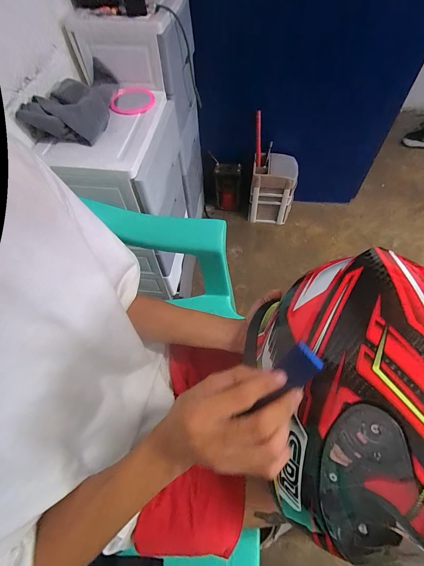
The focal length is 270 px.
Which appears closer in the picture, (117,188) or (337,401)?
(337,401)

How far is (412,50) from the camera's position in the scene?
3.185 feet

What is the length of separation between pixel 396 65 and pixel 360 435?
1381mm

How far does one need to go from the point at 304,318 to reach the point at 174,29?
0.869 metres

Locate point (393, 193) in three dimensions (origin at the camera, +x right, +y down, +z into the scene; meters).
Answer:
(0.992, -0.488, 1.471)

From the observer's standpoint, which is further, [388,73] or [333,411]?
[388,73]

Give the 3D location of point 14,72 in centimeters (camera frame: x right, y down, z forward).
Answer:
(-42.1, -44.6, 57.0)

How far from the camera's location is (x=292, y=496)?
28.5 centimetres

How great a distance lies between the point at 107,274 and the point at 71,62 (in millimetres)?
682

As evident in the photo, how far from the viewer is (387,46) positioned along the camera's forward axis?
0.976 m

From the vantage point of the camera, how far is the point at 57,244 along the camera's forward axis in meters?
0.298

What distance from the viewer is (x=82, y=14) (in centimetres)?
66.6

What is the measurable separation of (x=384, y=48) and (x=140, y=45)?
2.973 feet

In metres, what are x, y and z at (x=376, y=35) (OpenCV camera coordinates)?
(0.589, -0.882, 0.958)

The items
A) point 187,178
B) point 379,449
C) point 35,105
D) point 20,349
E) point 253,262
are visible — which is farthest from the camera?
point 253,262

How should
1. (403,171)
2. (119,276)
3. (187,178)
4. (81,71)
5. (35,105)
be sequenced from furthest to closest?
(403,171) → (187,178) → (81,71) → (35,105) → (119,276)

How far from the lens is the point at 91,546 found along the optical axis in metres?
0.285

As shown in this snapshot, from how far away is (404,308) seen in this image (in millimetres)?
241

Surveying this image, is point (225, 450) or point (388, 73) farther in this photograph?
point (388, 73)

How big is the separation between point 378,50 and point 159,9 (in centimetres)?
83.9

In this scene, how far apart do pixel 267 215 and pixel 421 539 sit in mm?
1356

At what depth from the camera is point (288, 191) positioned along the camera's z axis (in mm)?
1212

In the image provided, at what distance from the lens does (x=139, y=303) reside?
458mm
